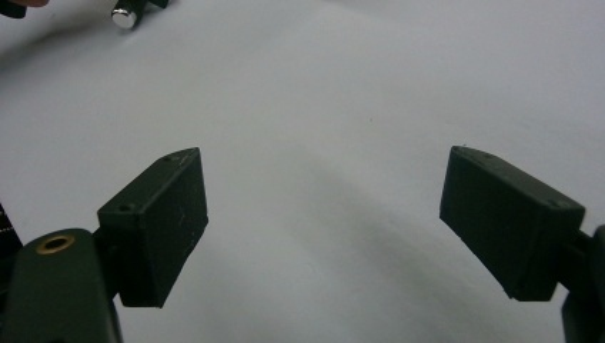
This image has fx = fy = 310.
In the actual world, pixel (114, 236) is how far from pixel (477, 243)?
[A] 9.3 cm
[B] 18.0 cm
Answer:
A
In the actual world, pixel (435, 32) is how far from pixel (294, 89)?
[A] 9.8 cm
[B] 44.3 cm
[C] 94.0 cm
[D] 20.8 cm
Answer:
A
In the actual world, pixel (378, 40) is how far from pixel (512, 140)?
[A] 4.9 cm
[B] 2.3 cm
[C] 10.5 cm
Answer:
C
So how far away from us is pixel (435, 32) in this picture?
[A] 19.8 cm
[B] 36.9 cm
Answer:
A
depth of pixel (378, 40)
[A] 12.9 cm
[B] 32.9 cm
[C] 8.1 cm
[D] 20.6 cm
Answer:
D
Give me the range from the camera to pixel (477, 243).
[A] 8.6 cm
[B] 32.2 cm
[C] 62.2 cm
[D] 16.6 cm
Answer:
A
